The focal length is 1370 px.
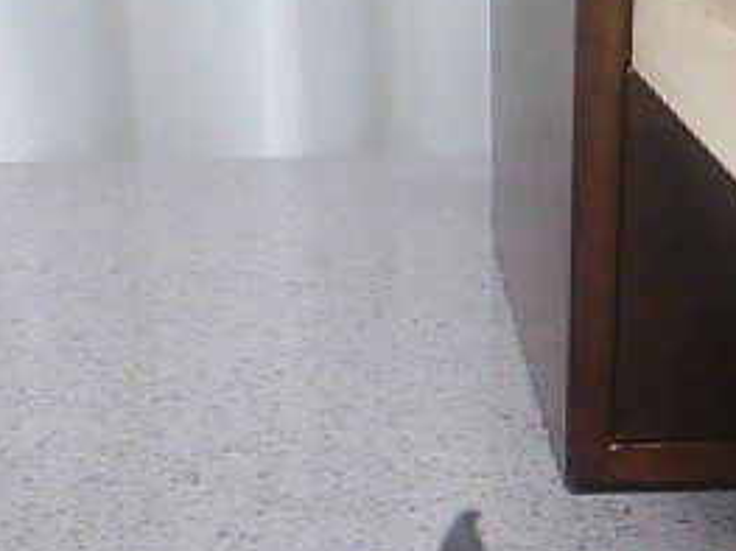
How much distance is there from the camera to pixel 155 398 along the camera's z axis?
1.478ft

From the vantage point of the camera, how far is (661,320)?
1.159 ft

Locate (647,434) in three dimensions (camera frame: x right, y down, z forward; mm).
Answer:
(75, 43, 363)

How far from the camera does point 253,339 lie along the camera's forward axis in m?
0.504

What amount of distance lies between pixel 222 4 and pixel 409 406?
0.392 meters

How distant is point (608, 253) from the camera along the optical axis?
0.350 meters

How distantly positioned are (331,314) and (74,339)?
96 millimetres

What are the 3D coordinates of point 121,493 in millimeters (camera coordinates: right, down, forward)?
(-68, 61, 382)

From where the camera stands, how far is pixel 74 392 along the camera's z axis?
45.9cm

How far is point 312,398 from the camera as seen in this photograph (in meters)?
0.445

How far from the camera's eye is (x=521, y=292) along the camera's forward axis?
0.469 metres

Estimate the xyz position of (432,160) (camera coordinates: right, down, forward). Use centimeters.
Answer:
(3.7, -6.5, 78.6)

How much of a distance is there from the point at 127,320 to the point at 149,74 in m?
0.280

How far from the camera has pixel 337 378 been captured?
1.511ft

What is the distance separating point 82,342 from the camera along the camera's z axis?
508 mm

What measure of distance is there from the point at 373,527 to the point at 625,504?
0.224 feet
